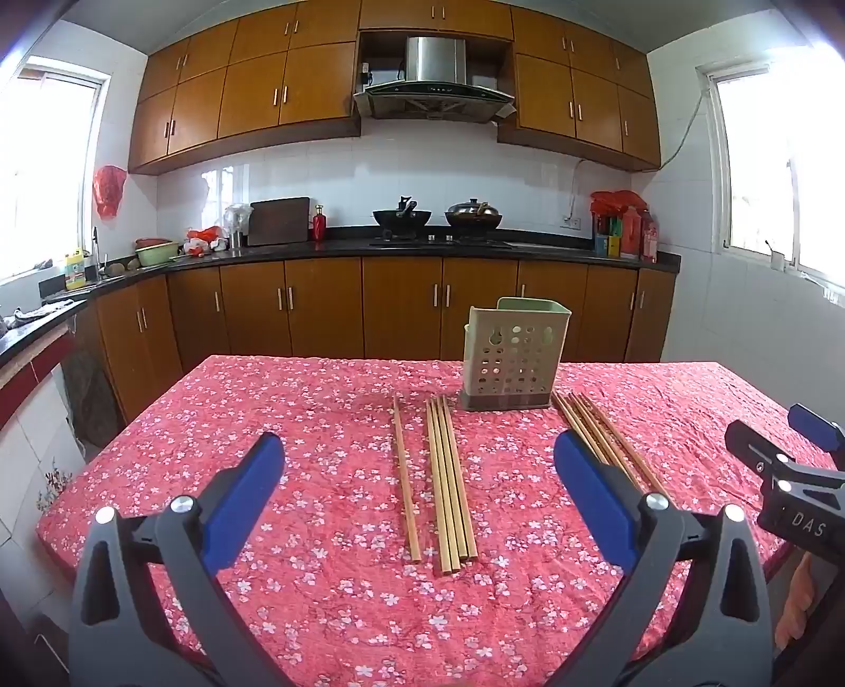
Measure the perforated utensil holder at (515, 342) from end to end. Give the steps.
True span ≈ 15.7 cm
Endpoints: (513, 409), (519, 297)
Span in pixels = √((519 - 513)² + (409 - 297)²) = 112 px
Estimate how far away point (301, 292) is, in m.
1.494
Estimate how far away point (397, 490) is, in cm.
29.4
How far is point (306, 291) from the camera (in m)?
1.496
